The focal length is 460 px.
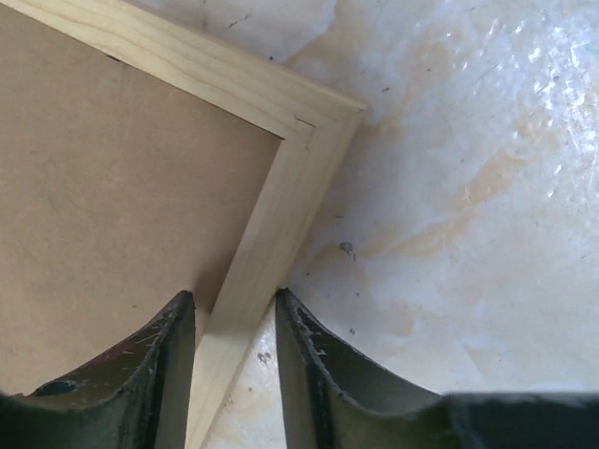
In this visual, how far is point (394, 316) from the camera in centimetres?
14.2

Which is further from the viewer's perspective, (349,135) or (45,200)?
(45,200)

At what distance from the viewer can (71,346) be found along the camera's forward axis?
17.7 cm

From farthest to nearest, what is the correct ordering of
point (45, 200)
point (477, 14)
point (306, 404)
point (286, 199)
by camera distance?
point (45, 200), point (286, 199), point (477, 14), point (306, 404)

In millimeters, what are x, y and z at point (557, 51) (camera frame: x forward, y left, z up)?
(113, -60, 40)

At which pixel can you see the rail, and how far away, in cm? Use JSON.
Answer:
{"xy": [275, 207], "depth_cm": 13.7}

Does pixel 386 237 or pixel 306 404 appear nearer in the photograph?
pixel 306 404

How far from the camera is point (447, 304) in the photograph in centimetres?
13.7

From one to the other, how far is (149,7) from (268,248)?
0.268 feet

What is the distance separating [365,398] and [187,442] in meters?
0.134

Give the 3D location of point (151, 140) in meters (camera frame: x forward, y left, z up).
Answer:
(0.142, 0.048, 0.027)

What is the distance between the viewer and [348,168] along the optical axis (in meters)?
0.133

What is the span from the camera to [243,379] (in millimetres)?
164

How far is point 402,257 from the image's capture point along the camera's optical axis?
136mm

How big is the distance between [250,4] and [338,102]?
38 mm

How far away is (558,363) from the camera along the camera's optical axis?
0.133 m

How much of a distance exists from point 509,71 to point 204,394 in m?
0.141

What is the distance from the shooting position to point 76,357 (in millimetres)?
178
